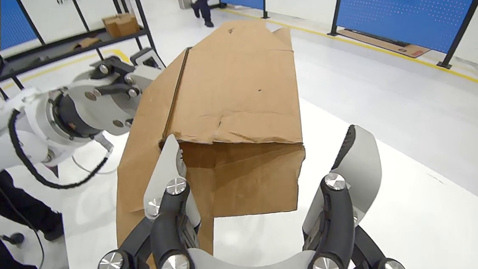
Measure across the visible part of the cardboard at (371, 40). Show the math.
Real span: about 109.6 cm
Edge pixels: (338, 33), (424, 53)
Span in pixels = sqrt((424 - 338)^2 + (53 - 33)^2) = 88 px
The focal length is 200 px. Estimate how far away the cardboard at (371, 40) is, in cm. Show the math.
Distance from the camera = focal length * real span / span in pixels = 200 * 109.6 / 88 = 249.1 cm
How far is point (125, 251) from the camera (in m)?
0.07
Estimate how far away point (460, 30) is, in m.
1.87
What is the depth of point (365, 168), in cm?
8.8
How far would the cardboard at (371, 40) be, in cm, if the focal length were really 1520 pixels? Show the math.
Distance from the camera = focal length * real span / span in pixels = 1520 * 109.6 / 88 = 1893.1 cm
